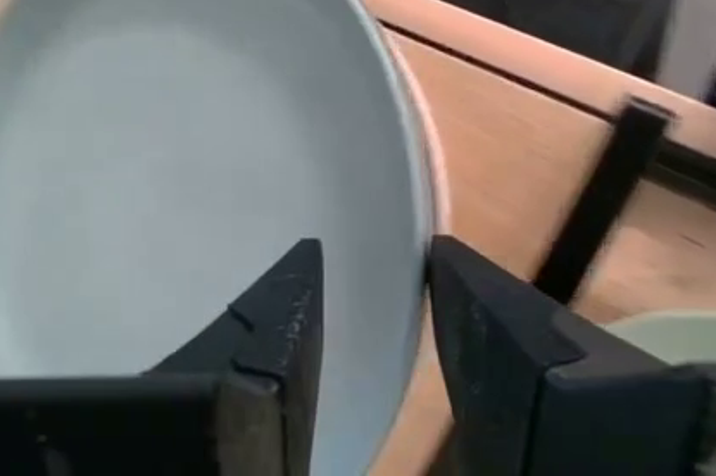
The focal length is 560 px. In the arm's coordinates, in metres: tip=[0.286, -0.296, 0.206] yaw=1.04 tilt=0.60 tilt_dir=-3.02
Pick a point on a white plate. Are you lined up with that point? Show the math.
White plate: at (185, 131)
Where the gripper would land if lowered straight down: (439, 251)
Error right in the picture ≈ -0.072 m
Error up in the picture ≈ 0.036 m
Picture right, in the arm's axes = (cos(yaw), sin(yaw)) = (cos(1.04), sin(1.04)) = (0.506, 0.862)
Picture up, in the arm's axes = (-sin(yaw), cos(yaw)) = (-0.862, 0.506)
Move = error right × picture right + error up × picture up = -0.072 × (0.506, 0.862) + 0.036 × (-0.862, 0.506) = (-0.067, -0.044) m
Goal = tip + move = (0.286, -0.296) + (-0.067, -0.044) = (0.219, -0.340) m
Distance to move = √((-0.067)² + (-0.044)²) = 0.080 m
Lined up (within 0.02 m)? 0.080 ≥ 0.02, so no
